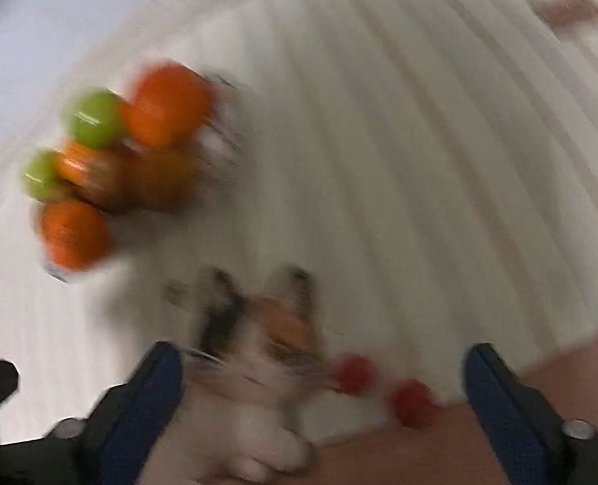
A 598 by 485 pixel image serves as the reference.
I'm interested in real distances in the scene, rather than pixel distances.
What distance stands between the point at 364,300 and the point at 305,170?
11.2cm

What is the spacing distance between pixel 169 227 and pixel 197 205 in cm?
3.4

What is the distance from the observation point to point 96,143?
316 millimetres

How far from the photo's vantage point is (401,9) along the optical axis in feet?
1.050

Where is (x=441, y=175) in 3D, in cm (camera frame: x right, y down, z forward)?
(10.1, -4.7, 26.5)

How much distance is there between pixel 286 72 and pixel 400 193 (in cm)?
16.6

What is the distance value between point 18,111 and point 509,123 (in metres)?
0.604

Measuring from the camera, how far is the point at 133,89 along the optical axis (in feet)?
0.988

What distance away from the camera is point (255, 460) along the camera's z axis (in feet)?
0.838

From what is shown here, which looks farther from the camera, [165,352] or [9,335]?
[9,335]

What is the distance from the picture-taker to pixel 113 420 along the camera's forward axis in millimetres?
75

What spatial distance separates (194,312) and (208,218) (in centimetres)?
7.9

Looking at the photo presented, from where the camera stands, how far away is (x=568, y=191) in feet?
0.747

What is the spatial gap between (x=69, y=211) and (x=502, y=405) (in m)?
0.333

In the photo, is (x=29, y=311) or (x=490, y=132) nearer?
(x=490, y=132)

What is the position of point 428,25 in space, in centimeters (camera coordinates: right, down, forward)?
(11.4, -19.5, 30.4)

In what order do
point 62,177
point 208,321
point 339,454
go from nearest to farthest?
point 339,454, point 208,321, point 62,177

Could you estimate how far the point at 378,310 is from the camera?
25.7cm

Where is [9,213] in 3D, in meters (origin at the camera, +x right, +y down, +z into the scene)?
(-0.438, -0.042, 0.482)

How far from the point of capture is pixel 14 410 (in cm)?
37.7

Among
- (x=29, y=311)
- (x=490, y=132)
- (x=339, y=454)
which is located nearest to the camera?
(x=339, y=454)

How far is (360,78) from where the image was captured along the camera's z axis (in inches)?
12.32

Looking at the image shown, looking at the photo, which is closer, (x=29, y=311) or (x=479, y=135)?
(x=479, y=135)
